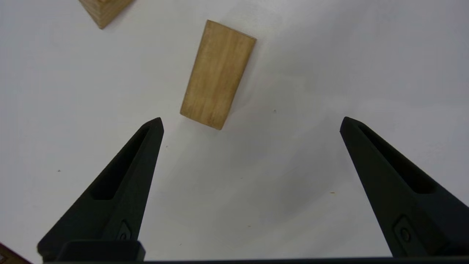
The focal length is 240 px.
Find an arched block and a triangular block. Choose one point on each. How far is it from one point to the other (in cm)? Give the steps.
Arched block: pixel (217, 74), depth ≈ 14.0 cm
Triangular block: pixel (104, 11), depth ≈ 15.2 cm
Offset across the image ≈ 8.7 cm
Depth offset = 15.2 - 14.0 = 1.2 cm
Total distance = sqrt(offset across the image^2 + depth offset^2) = sqrt(8.7^2 + 1.2^2) = 8.8 cm
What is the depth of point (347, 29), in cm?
14.8
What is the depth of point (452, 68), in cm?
14.8
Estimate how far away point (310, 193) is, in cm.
19.4
